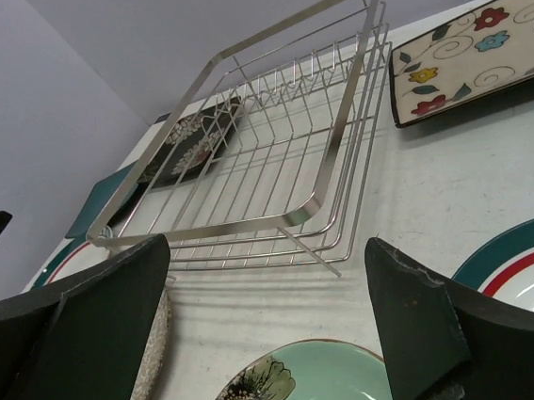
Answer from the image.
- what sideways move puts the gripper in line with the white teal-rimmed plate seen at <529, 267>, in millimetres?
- 175 mm to the right
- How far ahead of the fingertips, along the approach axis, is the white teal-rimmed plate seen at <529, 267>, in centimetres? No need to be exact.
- 4 cm
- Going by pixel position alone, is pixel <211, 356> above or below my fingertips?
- Below
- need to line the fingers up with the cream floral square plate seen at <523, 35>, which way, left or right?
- Right
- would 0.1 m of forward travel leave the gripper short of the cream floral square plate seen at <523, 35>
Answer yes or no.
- Yes
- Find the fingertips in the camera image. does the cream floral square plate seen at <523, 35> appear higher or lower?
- Higher
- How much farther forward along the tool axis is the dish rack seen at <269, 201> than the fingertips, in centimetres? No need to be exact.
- 22 cm
